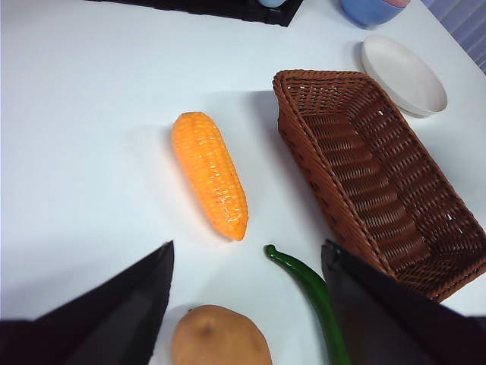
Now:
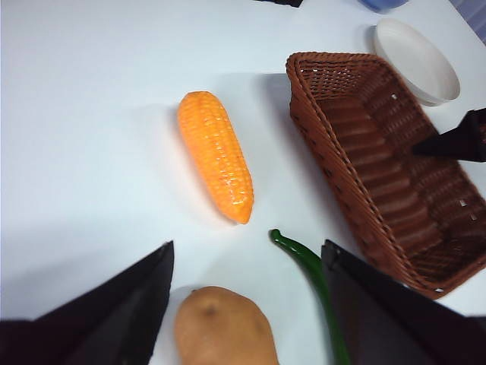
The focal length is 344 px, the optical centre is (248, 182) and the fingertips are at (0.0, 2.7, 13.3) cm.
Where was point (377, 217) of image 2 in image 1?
[362, 229]
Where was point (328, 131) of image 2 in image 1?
[314, 145]
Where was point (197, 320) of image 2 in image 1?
[193, 340]
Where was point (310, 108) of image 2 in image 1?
[296, 123]
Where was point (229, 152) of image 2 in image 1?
[223, 170]
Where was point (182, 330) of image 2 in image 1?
[179, 350]
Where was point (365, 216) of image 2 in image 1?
[351, 228]
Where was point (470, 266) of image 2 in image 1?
[457, 279]
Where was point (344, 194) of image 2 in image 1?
[330, 207]
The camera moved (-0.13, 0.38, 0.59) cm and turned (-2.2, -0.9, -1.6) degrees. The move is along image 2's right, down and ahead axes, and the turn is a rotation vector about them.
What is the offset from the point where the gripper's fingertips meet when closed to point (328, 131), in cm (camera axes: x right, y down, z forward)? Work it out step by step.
Same point in image 1: (314, 145)
Lens distortion: small
Without the rotation = (314, 145) rotated by (2.2, 0.9, 1.6) degrees = (321, 133)
Disparity in x = 321 - 328 = -7 px, too small to triangulate
Depth by eye ≈ 33.2 cm
Right of the camera = (x - centre x) × depth / focal length = (328 - 248) × 33.2 / 344 = 7.7 cm
Down from the camera = (y - centre y) × depth / focal length = (131 - 182) × 33.2 / 344 = -4.9 cm
Offset = (right, down, depth) - fingertips = (7.7, -4.9, 33.2) - (0.0, 2.7, 13.3) = (7.7, -7.6, 19.9) cm
Would the fingertips close on that exact spot? no
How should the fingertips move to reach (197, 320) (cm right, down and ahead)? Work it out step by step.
Same point in image 1: (193, 340)
Lens distortion: small
Without the rotation = (193, 340) rotated by (2.2, 0.9, 1.6) degrees = (195, 322)
Disparity in x = 195 - 197 = -2 px, too small to triangulate
Depth by eye ≈ 22.1 cm
Right of the camera = (x - centre x) × depth / focal length = (197 - 248) × 22.1 / 344 = -3.3 cm
Down from the camera = (y - centre y) × depth / focal length = (320 - 182) × 22.1 / 344 = 8.9 cm
Offset = (right, down, depth) - fingertips = (-3.3, 8.9, 22.1) - (0.0, 2.7, 13.3) = (-3.3, 6.2, 8.8) cm
Would the fingertips close on that exact spot? no
